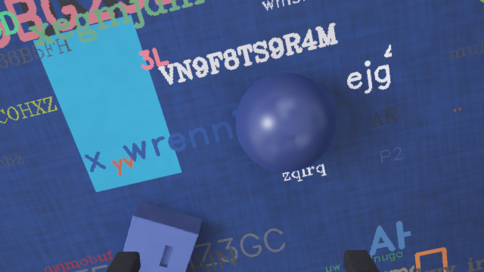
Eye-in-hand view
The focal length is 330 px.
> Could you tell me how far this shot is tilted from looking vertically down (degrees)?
17°
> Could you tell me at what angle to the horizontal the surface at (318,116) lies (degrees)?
36°
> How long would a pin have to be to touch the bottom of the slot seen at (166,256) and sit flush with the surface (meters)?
0.003 m
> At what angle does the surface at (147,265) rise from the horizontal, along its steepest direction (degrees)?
0°
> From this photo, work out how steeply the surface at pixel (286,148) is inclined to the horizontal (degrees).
12°
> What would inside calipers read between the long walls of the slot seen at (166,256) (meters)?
0.006 m
